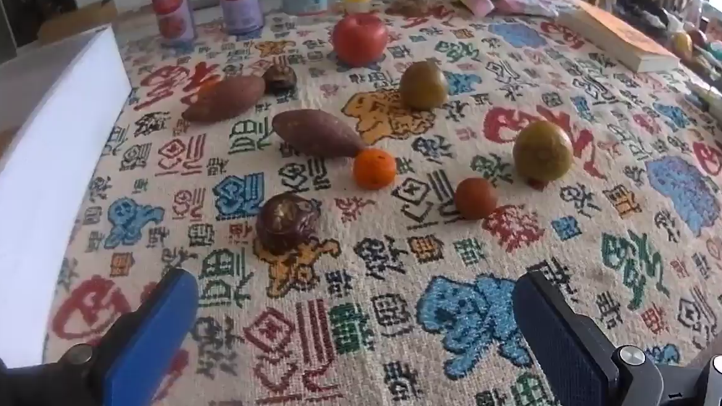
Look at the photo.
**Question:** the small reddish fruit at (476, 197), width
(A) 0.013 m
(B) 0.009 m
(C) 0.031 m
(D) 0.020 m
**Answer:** (C) 0.031 m

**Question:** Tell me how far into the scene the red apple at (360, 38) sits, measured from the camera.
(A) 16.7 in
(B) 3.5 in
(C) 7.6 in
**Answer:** (A) 16.7 in

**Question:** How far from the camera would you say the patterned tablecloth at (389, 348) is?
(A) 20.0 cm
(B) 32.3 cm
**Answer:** (A) 20.0 cm

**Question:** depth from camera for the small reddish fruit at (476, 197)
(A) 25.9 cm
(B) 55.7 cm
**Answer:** (A) 25.9 cm

